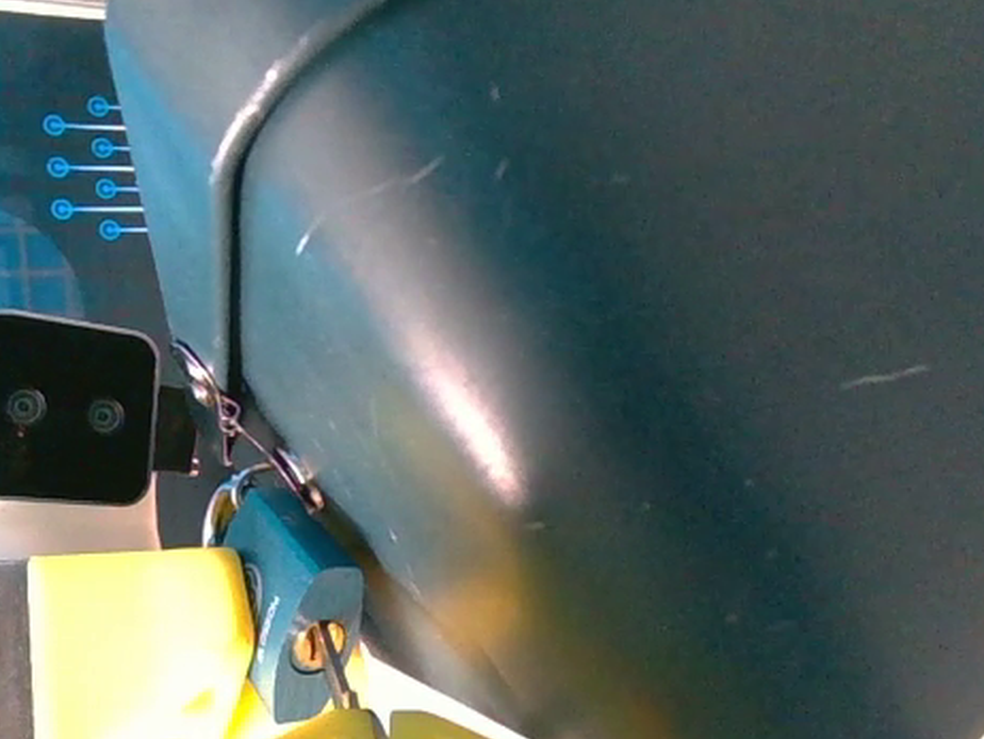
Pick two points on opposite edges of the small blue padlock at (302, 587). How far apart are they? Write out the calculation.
Physical size ≈ 1.6 cm
Opposite edges: (253, 604), (358, 570)
Size in pixels = √((358 - 253)² + (604 - 570)²) = 110 px
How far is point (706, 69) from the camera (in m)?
0.065
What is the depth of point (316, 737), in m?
0.083
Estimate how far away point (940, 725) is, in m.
0.068
